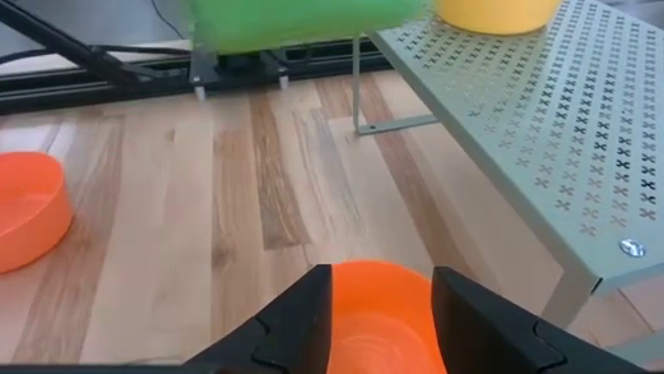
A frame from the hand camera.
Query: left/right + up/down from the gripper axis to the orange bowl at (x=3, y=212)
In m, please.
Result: It's 0.329 metres left and 0.078 metres down in the gripper's frame.
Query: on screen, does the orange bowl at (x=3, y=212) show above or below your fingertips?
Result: The orange bowl at (x=3, y=212) appears above the fingertips in the photo.
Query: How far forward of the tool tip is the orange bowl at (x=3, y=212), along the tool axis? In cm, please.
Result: 25.6 centimetres in the pointing direction.
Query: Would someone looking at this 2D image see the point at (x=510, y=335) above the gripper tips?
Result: No.
